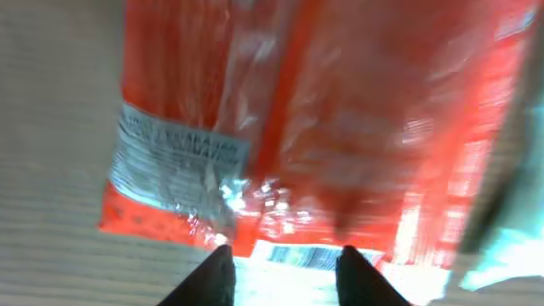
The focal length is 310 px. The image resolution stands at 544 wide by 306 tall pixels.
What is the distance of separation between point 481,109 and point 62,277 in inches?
7.26

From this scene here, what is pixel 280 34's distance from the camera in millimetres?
93

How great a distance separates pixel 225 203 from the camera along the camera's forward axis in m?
0.11

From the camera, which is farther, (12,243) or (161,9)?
(12,243)

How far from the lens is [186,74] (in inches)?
3.79

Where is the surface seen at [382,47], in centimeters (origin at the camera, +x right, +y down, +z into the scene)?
(3.4, -3.3, 9.5)

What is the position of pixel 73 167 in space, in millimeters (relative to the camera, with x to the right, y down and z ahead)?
(-76, 6, 120)

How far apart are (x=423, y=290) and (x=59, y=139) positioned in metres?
0.16

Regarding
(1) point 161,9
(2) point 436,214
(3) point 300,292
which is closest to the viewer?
(1) point 161,9

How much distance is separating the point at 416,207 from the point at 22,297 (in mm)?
180

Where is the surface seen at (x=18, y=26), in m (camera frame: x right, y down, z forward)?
(-0.080, -0.040, 0.100)

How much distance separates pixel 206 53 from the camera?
0.310 feet

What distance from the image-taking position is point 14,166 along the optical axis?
0.12 m

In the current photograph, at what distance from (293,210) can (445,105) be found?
62 mm

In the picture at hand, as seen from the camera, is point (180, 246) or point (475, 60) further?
point (180, 246)

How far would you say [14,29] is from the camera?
0.329ft

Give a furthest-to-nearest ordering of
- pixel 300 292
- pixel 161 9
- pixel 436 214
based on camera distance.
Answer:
pixel 300 292, pixel 436 214, pixel 161 9

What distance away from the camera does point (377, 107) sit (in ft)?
0.33

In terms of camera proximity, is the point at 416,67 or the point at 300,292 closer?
the point at 416,67

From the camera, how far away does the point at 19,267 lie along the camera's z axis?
0.459ft

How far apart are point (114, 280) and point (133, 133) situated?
8.2cm

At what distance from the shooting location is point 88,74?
10.6 cm

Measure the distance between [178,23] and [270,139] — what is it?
45mm
